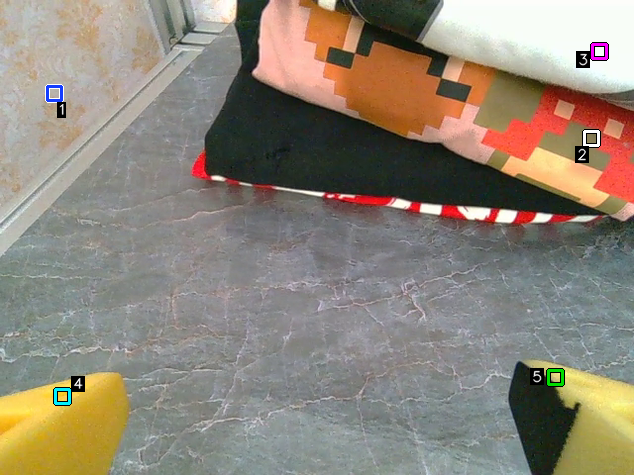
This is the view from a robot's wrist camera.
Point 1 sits 0.332m from the camera.
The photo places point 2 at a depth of 0.153m.
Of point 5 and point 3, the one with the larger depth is point 3.
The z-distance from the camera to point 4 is 0.077m.
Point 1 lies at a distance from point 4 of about 0.345m.
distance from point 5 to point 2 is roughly 0.116m
